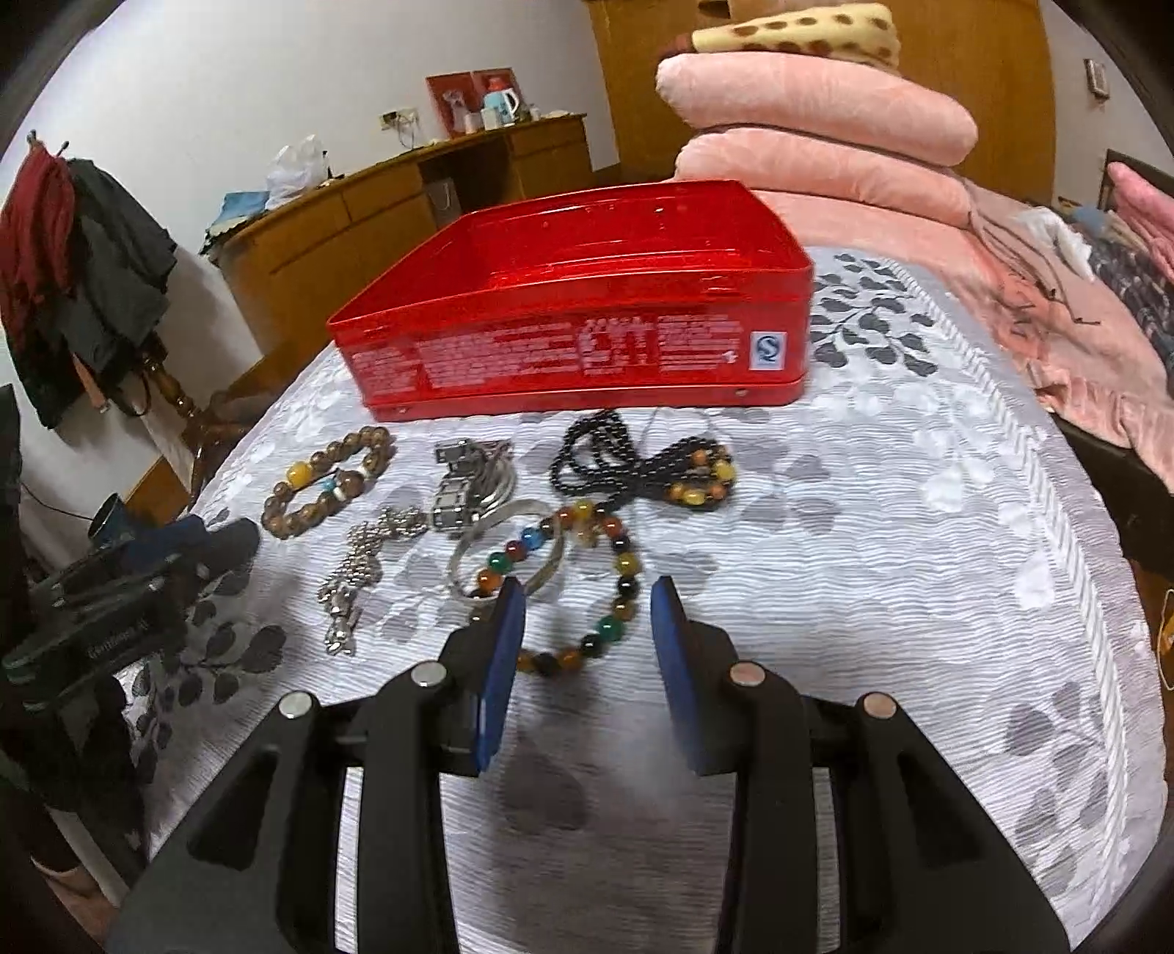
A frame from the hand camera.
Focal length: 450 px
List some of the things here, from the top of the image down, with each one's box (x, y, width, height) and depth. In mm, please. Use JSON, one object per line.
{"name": "wooden desk", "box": [219, 115, 376, 268], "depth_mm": 1140}
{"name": "pink folded blanket", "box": [675, 127, 296, 100], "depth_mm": 661}
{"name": "white plastic bag", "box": [266, 134, 62, 77], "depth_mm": 1062}
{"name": "red box", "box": [328, 181, 485, 239], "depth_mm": 169}
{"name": "black bead necklace", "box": [550, 409, 186, 107], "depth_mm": 192}
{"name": "brown bead bracelet", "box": [261, 426, 134, 113], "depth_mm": 202}
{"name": "silver metal watch", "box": [431, 438, 86, 99], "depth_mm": 184}
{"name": "colorful bead bracelet", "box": [471, 499, 170, 178], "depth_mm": 166}
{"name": "silver bangle", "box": [446, 500, 120, 109], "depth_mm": 180}
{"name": "silver chain necklace", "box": [318, 507, 111, 149], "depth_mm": 169}

